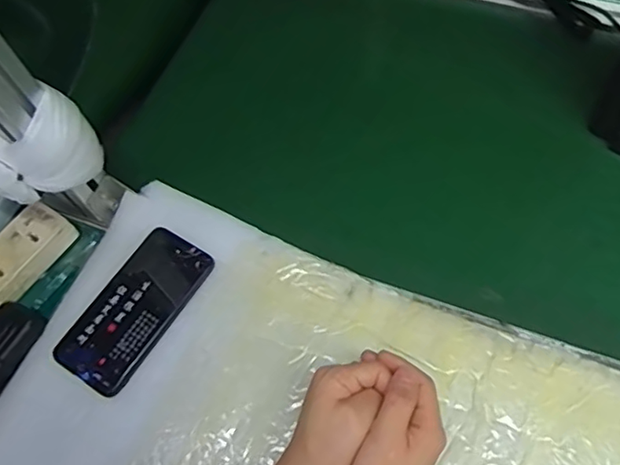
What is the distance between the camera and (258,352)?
53.5 centimetres

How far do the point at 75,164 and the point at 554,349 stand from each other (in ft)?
1.491

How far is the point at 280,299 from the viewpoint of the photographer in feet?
1.822

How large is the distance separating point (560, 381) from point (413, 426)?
0.516 ft

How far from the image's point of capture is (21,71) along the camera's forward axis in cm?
46.6

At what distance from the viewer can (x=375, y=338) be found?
1.722ft

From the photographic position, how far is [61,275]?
631 mm

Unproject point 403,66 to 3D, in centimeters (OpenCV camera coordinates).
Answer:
(12.3, -21.8, 75.7)

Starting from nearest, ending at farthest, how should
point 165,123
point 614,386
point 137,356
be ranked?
point 614,386 < point 137,356 < point 165,123

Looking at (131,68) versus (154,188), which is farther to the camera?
(131,68)

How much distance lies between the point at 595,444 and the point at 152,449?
37.3 centimetres

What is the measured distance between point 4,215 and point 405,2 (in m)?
0.543

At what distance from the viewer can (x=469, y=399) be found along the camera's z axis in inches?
19.41

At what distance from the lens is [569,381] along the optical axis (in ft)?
1.602

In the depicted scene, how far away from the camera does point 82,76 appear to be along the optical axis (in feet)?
2.386

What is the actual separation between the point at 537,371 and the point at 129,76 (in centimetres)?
60.1

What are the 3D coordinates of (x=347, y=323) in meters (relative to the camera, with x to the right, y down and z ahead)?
(0.035, 0.084, 0.534)

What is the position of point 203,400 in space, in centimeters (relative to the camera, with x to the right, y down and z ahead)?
(-9.5, 15.1, 52.3)

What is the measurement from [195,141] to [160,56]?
139 mm

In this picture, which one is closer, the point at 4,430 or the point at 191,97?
the point at 4,430

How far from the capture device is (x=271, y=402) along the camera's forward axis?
51.3cm

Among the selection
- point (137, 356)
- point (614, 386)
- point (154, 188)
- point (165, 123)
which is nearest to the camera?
point (614, 386)

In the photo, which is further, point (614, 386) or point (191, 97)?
point (191, 97)
